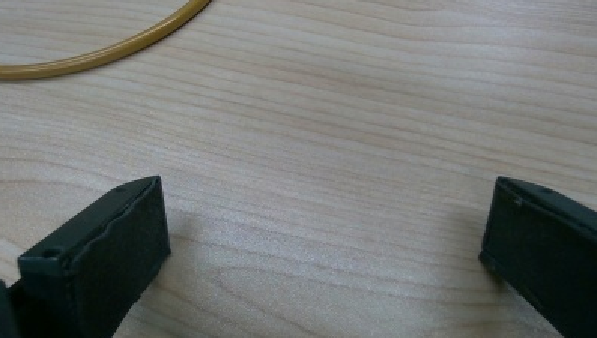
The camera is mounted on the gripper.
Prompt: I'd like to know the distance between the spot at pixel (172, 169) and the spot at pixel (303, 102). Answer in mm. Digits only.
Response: 64

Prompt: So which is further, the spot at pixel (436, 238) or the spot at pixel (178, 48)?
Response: spot at pixel (178, 48)

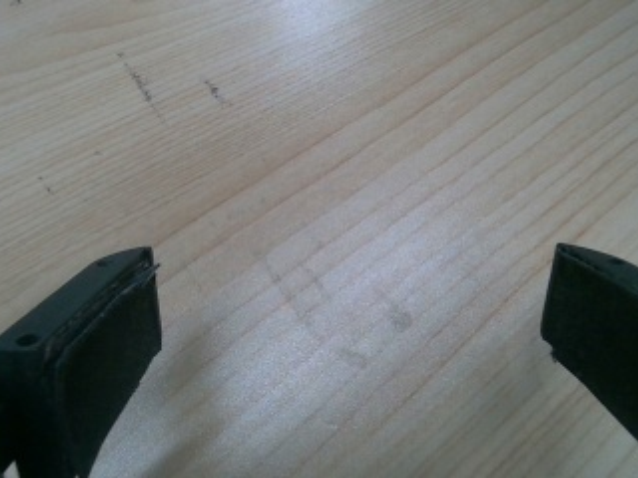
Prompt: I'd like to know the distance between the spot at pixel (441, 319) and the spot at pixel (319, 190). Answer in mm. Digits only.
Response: 54

